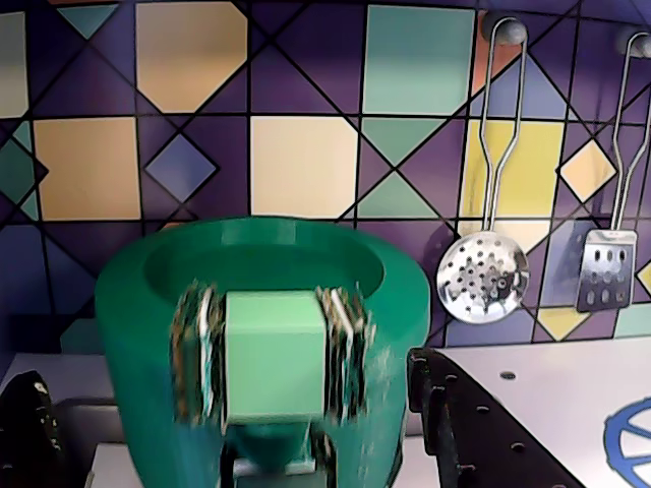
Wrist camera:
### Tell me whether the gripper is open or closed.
The gripper is open, with its black fingers spread wide apart.

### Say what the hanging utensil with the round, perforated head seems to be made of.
It seems to be made of shiny metal, probably steel.

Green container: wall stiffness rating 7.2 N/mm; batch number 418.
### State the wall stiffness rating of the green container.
The wall stiffness rating of the green container is 7.2 N/mm.

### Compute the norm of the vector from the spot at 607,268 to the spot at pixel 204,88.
Approximately 241 mm

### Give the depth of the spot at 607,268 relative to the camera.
Approximately 373 mm

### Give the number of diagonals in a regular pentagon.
Five diagonals

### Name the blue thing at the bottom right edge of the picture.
It is a blue wheel-like shape with spokes, only partly in view.

